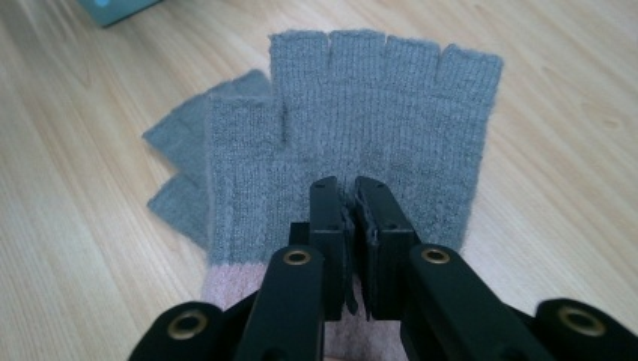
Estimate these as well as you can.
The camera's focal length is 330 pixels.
Operator: Estimate depth: the point at x=343, y=244. No need to be exact.
Robot: Approximately 0.08 m.
Operator: Camera distance of the point at x=86, y=300? No need to be exact.
Robot: Approximately 0.19 m.
Operator: Identify the one closer to the camera: the point at x=199, y=137 or the point at x=399, y=103.
Robot: The point at x=399, y=103.
Operator: Roughly how far is the point at x=199, y=137 from the point at x=295, y=303 in the actual scene? No need to be exact.
Robot: Approximately 0.18 m.
Operator: Tell me the distance from the camera to the point at x=577, y=118. No need to be exact.
Robot: Approximately 0.24 m.
Operator: ok so the point at x=510, y=53 and the point at x=295, y=303, which one is further away from the camera in this shot
Robot: The point at x=510, y=53.
Operator: So how far is the point at x=343, y=244 from the point at x=510, y=53? No need to be exact.
Robot: Approximately 0.26 m.
